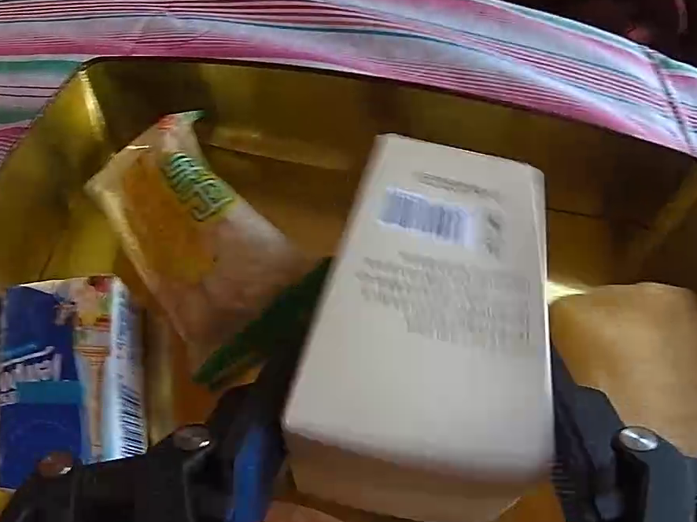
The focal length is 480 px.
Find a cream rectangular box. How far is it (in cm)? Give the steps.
Pixel: (425, 311)
Edge pixels: (316, 309), (548, 358)
Span in pixels = √((548 − 316)² + (358 − 309)²) = 237 px
Physical span ≈ 4.8 cm
Distance from the camera = focal length × physical span / span in pixels = 480 × 4.8 / 237 = 9.7 cm
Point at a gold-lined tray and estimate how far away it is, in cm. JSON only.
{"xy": [31, 170], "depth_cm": 14.7}
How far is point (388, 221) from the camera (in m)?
0.11
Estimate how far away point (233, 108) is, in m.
0.19
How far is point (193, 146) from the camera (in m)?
0.17
